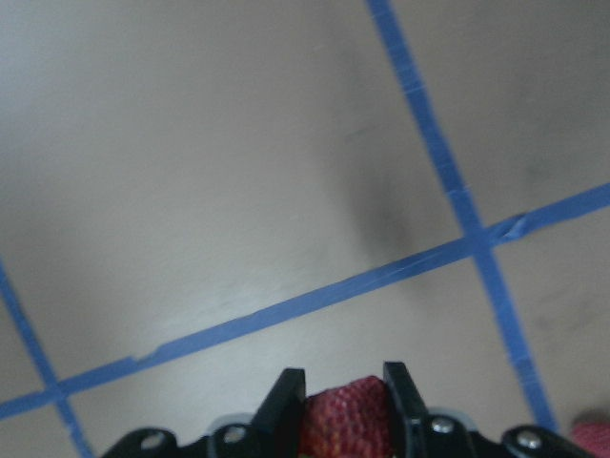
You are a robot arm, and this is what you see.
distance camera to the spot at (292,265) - 22.1 centimetres
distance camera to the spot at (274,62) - 20.7 centimetres
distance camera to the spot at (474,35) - 19.4 centimetres
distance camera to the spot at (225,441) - 11.0 centimetres
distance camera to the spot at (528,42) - 19.2 centimetres
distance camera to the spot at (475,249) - 20.9 centimetres
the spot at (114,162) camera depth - 22.5 centimetres
